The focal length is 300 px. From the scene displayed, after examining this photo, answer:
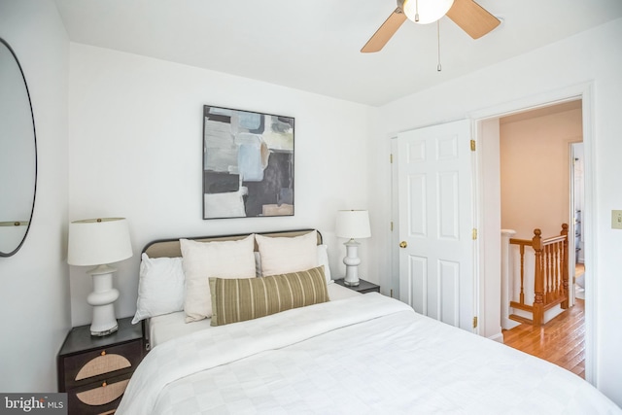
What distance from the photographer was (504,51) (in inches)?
85.7

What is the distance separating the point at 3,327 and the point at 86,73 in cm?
179

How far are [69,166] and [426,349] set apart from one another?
2.55 m

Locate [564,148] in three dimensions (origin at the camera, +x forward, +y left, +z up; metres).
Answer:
(4.04, -3.45, 0.81)

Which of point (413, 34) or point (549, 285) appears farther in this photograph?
point (549, 285)

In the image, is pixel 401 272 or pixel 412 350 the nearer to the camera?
pixel 412 350

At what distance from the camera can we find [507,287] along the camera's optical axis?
3.48 meters

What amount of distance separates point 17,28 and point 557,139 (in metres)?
5.46

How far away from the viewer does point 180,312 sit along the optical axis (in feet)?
6.88

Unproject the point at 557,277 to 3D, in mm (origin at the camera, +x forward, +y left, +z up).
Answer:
(3832, -3187, -905)

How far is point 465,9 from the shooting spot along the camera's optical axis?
1.35m

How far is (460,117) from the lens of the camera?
266 cm

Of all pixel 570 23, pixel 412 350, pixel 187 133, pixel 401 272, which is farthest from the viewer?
pixel 401 272

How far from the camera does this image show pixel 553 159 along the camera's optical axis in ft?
13.7

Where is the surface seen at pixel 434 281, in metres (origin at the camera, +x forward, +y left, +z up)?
(2.85, -1.19, -0.71)

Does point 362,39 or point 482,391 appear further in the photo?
point 362,39

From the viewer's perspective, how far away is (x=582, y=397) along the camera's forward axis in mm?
1212

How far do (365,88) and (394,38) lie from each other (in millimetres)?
960

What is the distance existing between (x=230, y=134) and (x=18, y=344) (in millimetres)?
1916

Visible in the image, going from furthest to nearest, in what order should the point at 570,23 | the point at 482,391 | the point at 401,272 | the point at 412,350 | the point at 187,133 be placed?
the point at 401,272
the point at 187,133
the point at 570,23
the point at 412,350
the point at 482,391

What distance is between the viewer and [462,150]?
8.54 ft

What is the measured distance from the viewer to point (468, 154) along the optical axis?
101 inches

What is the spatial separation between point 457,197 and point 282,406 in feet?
7.42
